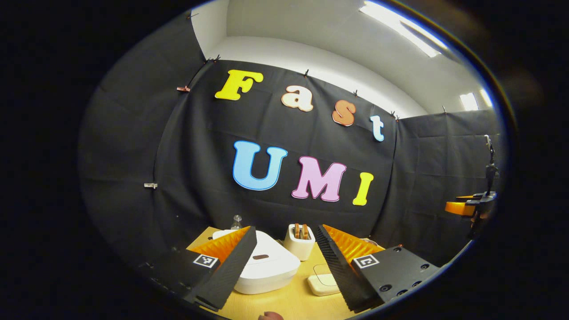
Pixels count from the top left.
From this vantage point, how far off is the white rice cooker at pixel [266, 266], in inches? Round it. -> around 12 inches
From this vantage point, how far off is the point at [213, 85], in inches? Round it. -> around 31 inches
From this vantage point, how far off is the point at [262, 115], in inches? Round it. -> around 34 inches
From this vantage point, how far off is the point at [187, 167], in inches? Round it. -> around 29 inches
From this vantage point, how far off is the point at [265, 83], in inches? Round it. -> around 34 inches
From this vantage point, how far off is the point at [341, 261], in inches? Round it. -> around 3 inches
